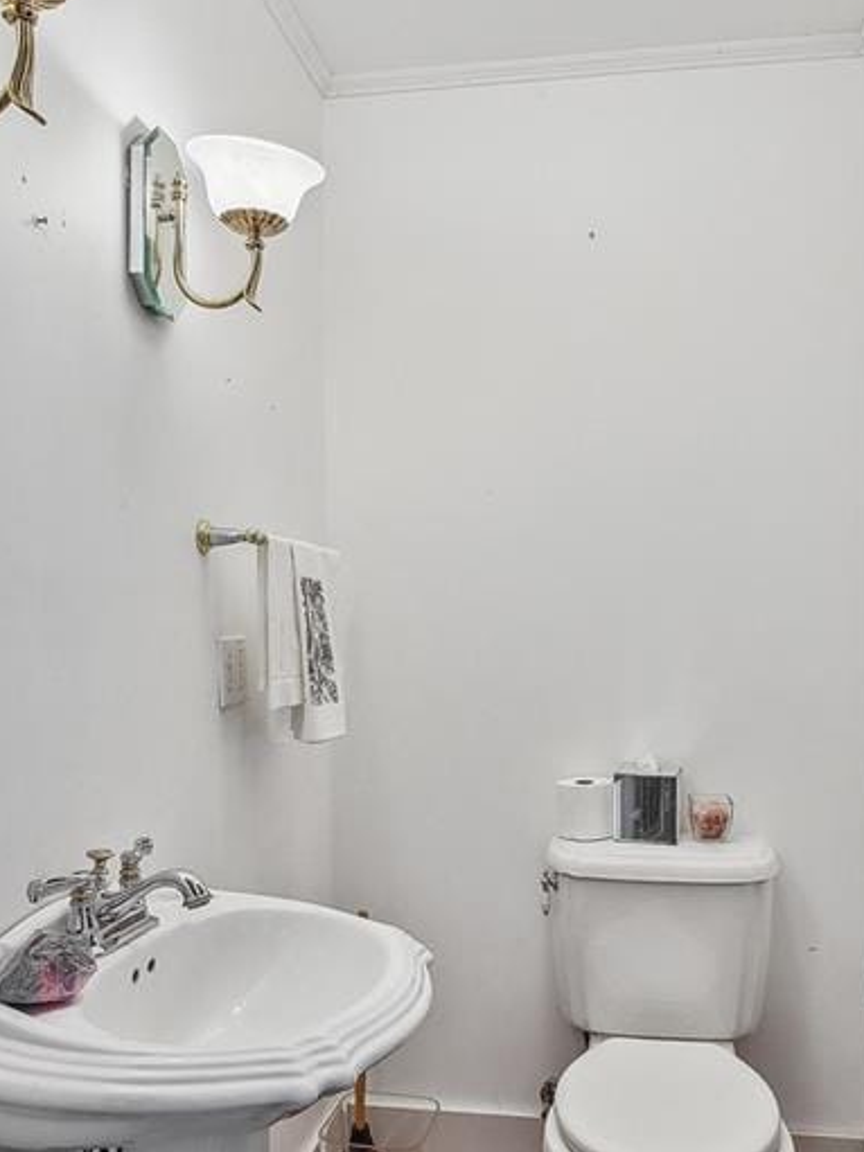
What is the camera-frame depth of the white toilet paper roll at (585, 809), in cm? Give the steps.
Edges: (585, 776), (585, 842)
Physical size parallel to the image plane: about 13.3 cm
Size in the image = 842 - 776 = 66 px
Focal length: about 920 px
Depth = focal length * physical size / size in the image = 920 * 13.3 / 66 = 185.4 cm
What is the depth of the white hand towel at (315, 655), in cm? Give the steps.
Edges: (316, 548), (321, 743)
Physical size parallel to the image plane: about 34.6 cm
Size in the image = sqrt((321 - 316)^2 + (743 - 548)^2) = 195 px
Depth = focal length * physical size / size in the image = 920 * 34.6 / 195 = 163.2 cm
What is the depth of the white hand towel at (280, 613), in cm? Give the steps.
Edges: (277, 536), (285, 713)
Physical size parallel to the image plane: about 29.4 cm
Size in the image = sqrt((285 - 277)^2 + (713 - 536)^2) = 177 px
Depth = focal length * physical size / size in the image = 920 * 29.4 / 177 = 152.8 cm
